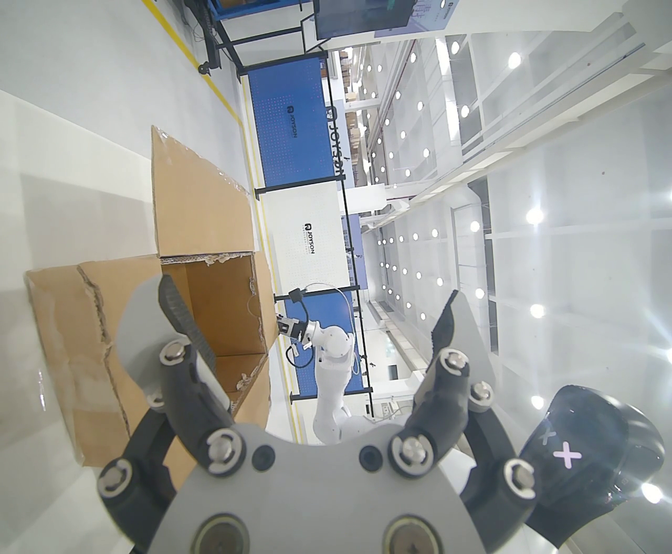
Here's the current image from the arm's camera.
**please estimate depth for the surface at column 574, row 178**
Around 3.01 m.

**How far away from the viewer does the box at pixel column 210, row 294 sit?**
Maybe 0.54 m.

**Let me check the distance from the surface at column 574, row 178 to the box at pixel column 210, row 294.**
~4.51 m

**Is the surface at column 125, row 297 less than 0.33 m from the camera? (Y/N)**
Y

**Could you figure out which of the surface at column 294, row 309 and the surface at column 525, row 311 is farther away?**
It's the surface at column 525, row 311.

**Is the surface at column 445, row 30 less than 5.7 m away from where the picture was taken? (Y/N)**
Y

